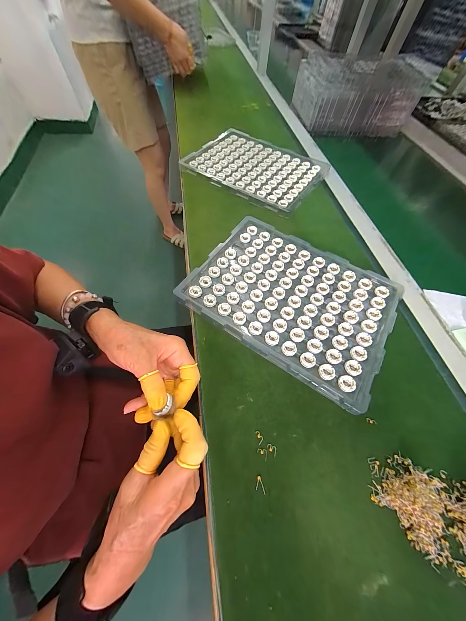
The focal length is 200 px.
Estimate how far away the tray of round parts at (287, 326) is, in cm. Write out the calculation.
Endpoints: (178, 284), (369, 405)
True size ≈ 41.5 cm
Size in pixels = √((369 − 178)² + (405 − 284)²) = 226 px
Depth = focal length × true size ÷ size in pixels = 200 × 41.5 ÷ 226 = 36.7 cm
